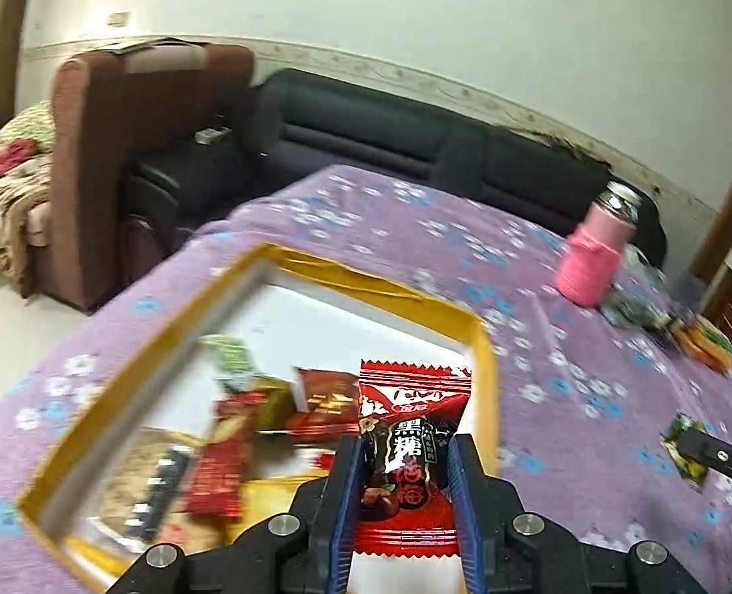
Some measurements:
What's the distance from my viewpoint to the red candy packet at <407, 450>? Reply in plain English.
Close to 11.5 cm.

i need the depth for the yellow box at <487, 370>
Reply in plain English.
It's 31.3 cm away.

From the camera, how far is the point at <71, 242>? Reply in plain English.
112.7 cm or so.

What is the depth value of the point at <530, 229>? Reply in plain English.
That's 72.2 cm.

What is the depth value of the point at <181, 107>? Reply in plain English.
The depth is 130.2 cm.

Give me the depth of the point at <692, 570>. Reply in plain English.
I'd estimate 20.2 cm.

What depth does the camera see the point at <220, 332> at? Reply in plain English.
About 32.0 cm from the camera.

